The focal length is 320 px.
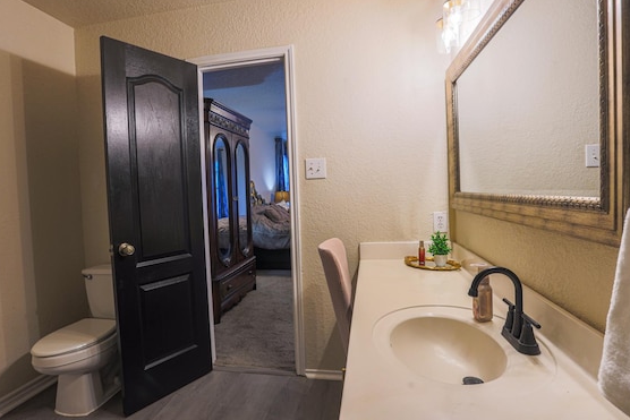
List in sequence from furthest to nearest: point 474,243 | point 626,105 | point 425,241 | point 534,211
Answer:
1. point 425,241
2. point 474,243
3. point 534,211
4. point 626,105

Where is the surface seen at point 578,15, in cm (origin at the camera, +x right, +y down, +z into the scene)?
(59, -44, 75)

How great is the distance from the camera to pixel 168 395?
6.02 feet

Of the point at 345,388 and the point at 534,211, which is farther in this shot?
the point at 534,211

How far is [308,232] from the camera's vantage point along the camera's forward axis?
1.98 meters

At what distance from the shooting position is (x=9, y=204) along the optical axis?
69.6 inches

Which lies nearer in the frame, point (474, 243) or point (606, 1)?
point (606, 1)

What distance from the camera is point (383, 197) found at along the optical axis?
1918 millimetres

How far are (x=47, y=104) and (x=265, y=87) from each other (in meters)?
2.39

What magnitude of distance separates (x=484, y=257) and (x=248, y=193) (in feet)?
9.02

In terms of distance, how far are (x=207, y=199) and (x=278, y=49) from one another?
1341 mm

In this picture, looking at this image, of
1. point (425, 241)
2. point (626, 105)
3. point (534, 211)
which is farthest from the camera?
point (425, 241)

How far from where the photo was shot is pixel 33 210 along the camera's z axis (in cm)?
190

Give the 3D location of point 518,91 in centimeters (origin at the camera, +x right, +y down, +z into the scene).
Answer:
(65, -38, 105)

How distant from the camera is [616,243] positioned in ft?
2.15

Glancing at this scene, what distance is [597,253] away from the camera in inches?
31.1

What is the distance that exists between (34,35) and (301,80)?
69.0 inches

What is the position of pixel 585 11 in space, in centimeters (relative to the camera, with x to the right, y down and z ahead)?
(59, -43, 72)

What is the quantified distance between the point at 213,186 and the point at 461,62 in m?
2.08

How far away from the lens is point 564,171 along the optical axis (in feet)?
2.69

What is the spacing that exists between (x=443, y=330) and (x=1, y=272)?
2.33 m

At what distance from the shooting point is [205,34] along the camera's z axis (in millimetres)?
2020
